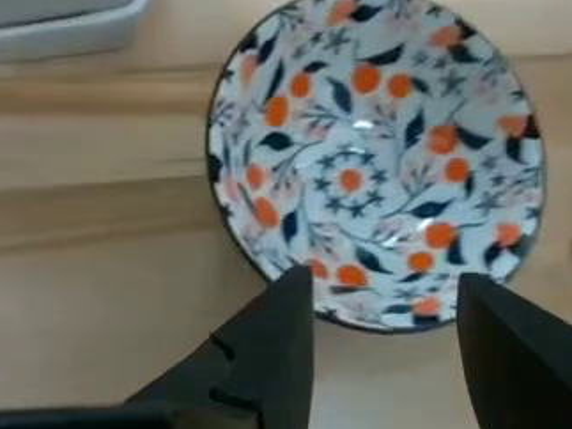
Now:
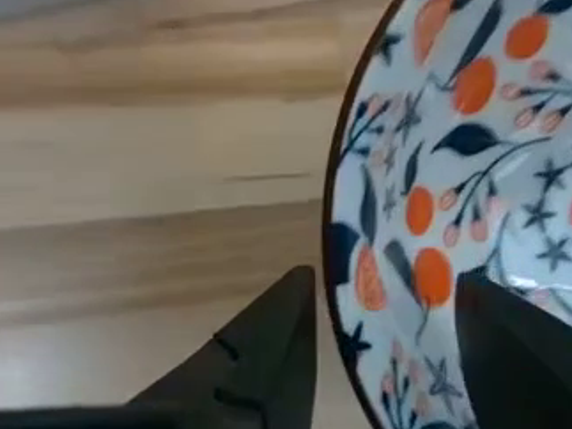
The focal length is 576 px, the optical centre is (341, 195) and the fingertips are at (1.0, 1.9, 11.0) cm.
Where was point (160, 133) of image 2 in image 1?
[115, 133]
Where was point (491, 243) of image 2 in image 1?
[297, 199]
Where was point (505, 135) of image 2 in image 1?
[297, 139]
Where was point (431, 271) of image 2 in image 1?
[265, 210]
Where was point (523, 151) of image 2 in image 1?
[309, 148]
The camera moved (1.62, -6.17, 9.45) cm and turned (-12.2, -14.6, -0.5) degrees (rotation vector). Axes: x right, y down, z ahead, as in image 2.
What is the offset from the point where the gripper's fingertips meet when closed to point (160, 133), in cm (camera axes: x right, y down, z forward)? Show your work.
Match in image 1: (115, 133)
Lens distortion: small
Corrected for the turn = (115, 133) rotated by (12.2, 14.6, 0.5) degrees = (267, 10)
Parallax in y = 10 - 133 = -123 px
Pixels from centre = 10 - 195 = -185 px
Depth = (focal length * move down - pixels from centre * move ahead) / parallax = (576 * (-6.17) - (-185) * 9.45) / (-123) = (-3553.92 - (-1748.25)) / (-123) = -1805.67 / (-123) = 14.7 cm
Right of the camera = (x - centre x) * depth / focal length = (160 - 341) * 14.7 / 576 = -4.6 cm
Down from the camera = (y - centre y) * depth / focal length = (133 - 195) * 14.7 / 576 = -1.6 cm
Offset = (right, down, depth) - fingertips = (-4.6, -1.6, 14.7) - (1.0, 1.9, 11.0) = (-5.6, -3.5, 3.7) cm
Would the fingertips close on that exact spot? no
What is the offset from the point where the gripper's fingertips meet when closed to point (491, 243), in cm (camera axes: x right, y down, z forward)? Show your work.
Match in image 1: (297, 199)
Lens distortion: small
Corrected for the turn = (297, 199) rotated by (12.2, 14.6, 0.5) degrees = (447, 73)
Parallax in y = 73 - 243 = -170 px
Pixels from centre = 73 - 195 = -122 px
Depth = (focal length * move down - pixels from centre * move ahead) / parallax = (576 * (-6.17) - (-122) * 9.45) / (-170) = (-3553.92 - (-1152.9)) / (-170) = -2401.02 / (-170) = 14.1 cm
Right of the camera = (x - centre x) * depth / focal length = (491 - 341) * 14.1 / 576 = 3.7 cm
Down from the camera = (y - centre y) * depth / focal length = (243 - 195) * 14.1 / 576 = 1.2 cm
Offset = (right, down, depth) - fingertips = (3.7, 1.2, 14.1) - (1.0, 1.9, 11.0) = (2.7, -0.7, 3.1) cm
Would the fingertips close on that exact spot? no
